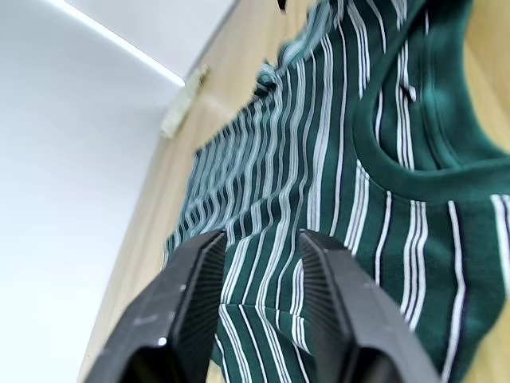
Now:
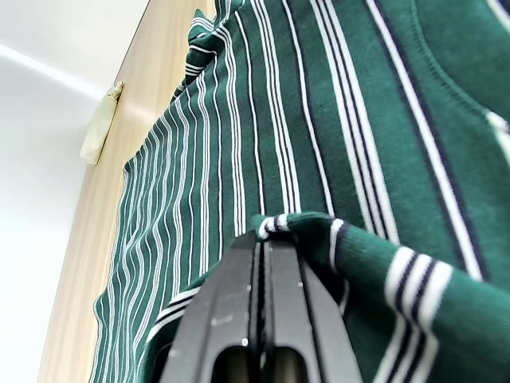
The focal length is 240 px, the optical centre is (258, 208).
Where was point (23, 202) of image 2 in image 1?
[107, 164]
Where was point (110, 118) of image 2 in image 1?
[193, 98]
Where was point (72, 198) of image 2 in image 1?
[145, 167]
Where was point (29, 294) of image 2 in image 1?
[101, 245]
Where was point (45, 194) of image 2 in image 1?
[124, 160]
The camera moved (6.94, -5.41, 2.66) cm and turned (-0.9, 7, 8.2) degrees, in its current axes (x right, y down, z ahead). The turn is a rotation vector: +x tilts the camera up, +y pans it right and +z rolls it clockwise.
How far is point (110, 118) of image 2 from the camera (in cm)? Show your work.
In image 1: (193, 98)
Lens distortion: small
Without the rotation = (193, 98) rotated by (0.9, -7, -8.2) degrees = (143, 101)
Parallax in x = 143 - 110 = 33 px
Pixels from centre = 143 - 258 = -115 px
Depth = (focal length · move right - pixels from centre · move ahead) / parallax = (240 · 6.94 - (-115) · 2.66) / 33 = (1665.6 - (-305.9)) / 33 = 1971.5 / 33 = 59.7 cm
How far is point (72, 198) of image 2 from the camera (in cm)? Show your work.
In image 1: (145, 167)
Lens distortion: small
Without the rotation = (145, 167) rotated by (0.9, -7, -8.2) degrees = (101, 180)
Parallax in x = 101 - 72 = 29 px
Pixels from centre = 101 - 258 = -157 px
Depth = (focal length · move right - pixels from centre · move ahead) / parallax = (240 · 6.94 - (-157) · 2.66) / 29 = (1665.6 - (-417.62)) / 29 = 2083.22 / 29 = 71.8 cm
